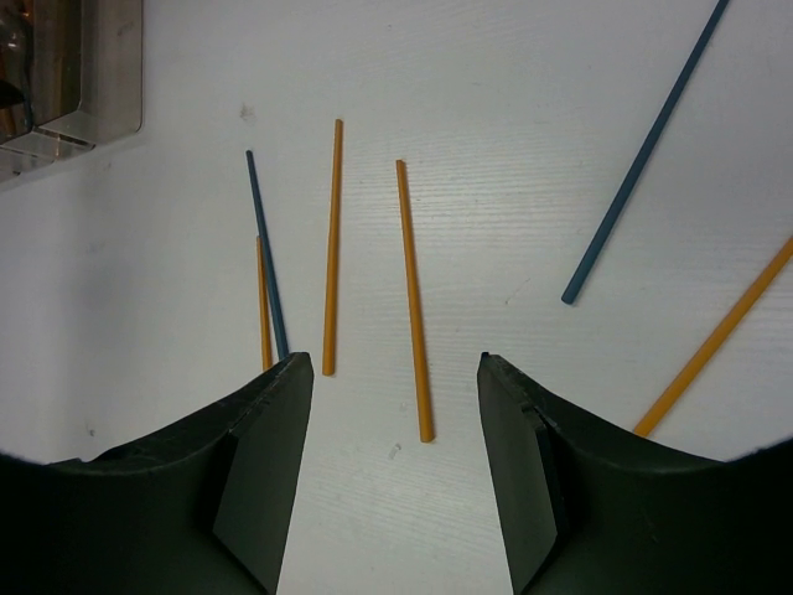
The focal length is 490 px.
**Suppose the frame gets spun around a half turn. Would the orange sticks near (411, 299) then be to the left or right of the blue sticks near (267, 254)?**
Left.

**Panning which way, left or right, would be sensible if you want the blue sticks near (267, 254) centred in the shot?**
Left.

